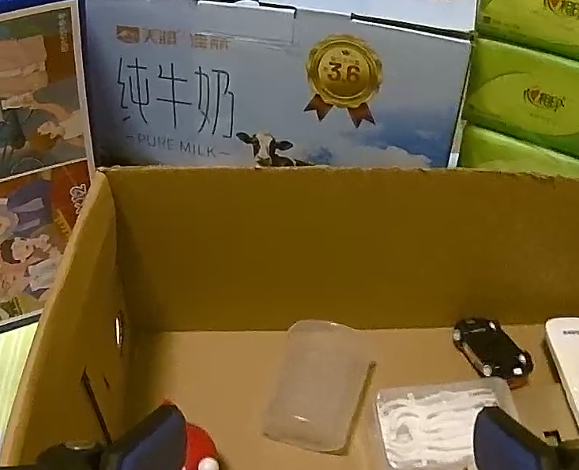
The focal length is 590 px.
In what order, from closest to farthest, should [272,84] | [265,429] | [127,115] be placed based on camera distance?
[265,429], [272,84], [127,115]

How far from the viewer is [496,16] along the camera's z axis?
0.41m

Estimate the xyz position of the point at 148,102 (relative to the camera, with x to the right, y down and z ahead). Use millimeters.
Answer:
(-97, -91, 390)

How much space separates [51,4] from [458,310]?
1.026 ft

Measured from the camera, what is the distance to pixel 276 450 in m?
0.32

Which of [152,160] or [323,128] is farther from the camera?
[152,160]

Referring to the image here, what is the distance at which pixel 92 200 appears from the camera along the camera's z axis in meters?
0.29

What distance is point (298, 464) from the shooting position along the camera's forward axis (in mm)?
310

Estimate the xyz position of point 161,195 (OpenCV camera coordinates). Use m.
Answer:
(-0.070, -0.022, 0.316)

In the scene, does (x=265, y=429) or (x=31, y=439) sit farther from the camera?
(x=265, y=429)

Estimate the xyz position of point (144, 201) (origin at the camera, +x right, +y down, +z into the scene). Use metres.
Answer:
(-0.080, -0.019, 0.317)

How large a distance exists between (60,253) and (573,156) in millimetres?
393

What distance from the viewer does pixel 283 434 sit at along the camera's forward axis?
32.3cm

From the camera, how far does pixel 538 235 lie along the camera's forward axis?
34.2 cm

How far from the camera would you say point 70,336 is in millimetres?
235

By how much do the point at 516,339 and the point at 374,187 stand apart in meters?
0.16

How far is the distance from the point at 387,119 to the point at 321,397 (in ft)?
0.56

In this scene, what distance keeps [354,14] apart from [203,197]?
0.13 metres

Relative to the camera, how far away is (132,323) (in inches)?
14.76

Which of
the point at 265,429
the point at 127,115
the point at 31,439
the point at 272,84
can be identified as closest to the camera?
the point at 31,439

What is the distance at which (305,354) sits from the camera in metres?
0.35

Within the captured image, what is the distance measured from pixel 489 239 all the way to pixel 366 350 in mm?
105

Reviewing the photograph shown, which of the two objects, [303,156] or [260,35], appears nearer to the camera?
[260,35]
